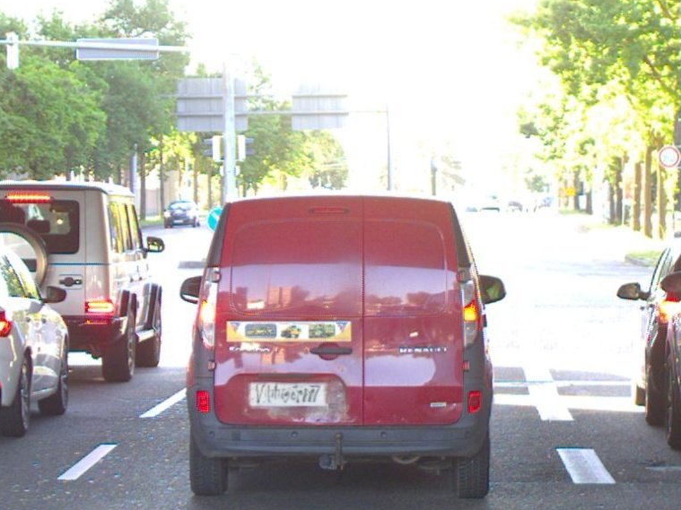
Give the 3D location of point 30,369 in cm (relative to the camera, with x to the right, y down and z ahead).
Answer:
(-224, 83, 2223)

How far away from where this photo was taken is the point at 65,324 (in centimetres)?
2378

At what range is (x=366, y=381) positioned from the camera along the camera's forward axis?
17.3 metres

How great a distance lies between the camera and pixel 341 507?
1758 cm

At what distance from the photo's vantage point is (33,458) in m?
20.9

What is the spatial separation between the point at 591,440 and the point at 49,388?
405 centimetres

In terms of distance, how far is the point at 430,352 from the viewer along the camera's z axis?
17383 mm

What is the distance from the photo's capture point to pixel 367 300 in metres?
17.4

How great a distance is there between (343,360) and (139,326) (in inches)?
476

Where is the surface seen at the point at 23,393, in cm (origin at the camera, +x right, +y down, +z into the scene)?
(-230, 100, 2224)

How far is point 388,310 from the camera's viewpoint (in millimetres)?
17392

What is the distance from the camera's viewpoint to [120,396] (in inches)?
1110

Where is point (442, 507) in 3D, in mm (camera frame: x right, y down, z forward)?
(589, 1451, 17735)

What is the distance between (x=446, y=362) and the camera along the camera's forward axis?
17440 mm

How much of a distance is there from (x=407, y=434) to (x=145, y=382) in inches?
507
